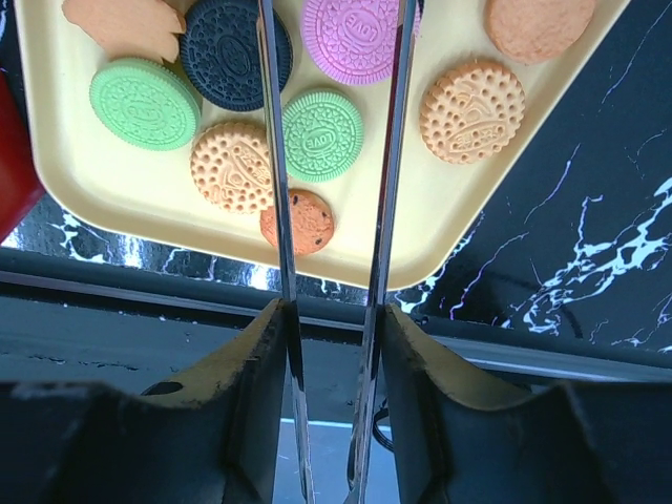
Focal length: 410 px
Input: Determine which of the pink cookie at column 349, row 34 and the yellow tray at column 122, row 188 is closer to the gripper's fingertips and name it.
Output: pink cookie
Input: To reach the orange flower-shaped cookie at column 139, row 28, does the pink cookie at column 349, row 34 need to go left or right, judging by the image?
Output: left
